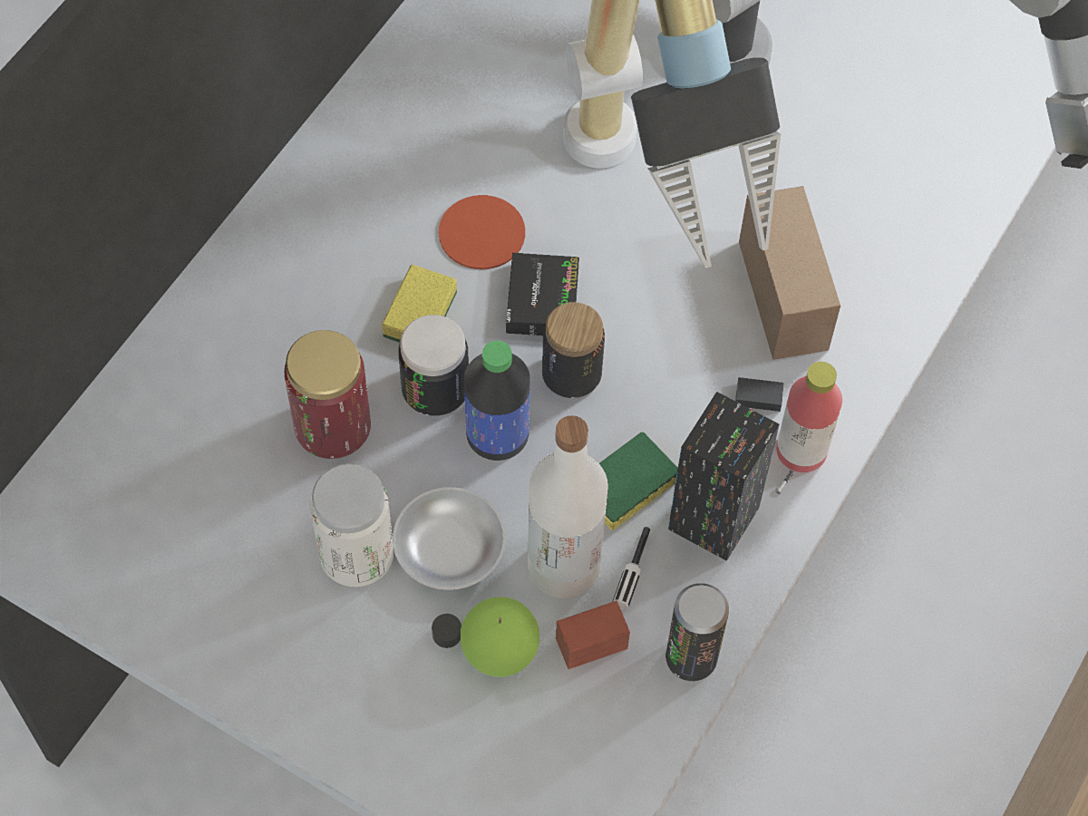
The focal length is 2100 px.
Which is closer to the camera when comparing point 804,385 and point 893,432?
point 804,385

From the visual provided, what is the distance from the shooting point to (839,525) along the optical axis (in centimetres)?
293.5

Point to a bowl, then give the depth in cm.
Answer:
[449,538], 220.2 cm

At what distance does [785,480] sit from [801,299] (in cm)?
19.3

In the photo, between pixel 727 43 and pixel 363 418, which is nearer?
pixel 363 418

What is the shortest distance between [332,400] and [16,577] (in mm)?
380

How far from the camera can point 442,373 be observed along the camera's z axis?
2196 millimetres

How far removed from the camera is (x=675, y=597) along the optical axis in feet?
7.147

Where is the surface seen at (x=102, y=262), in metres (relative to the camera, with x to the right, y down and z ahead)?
(-0.457, -0.151, 2.175)

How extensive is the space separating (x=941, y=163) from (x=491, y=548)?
0.720 meters

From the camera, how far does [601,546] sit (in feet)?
6.977

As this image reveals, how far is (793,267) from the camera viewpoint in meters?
2.260

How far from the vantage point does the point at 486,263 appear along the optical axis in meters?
2.365

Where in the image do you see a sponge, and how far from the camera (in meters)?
(636, 478), 2.214 meters

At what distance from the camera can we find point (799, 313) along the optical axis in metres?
2.235

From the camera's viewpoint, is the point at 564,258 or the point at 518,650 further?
the point at 564,258

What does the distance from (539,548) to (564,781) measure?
23.1 centimetres

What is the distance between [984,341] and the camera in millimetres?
3082

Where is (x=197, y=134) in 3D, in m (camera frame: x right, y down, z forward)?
(-0.368, -0.290, 2.228)
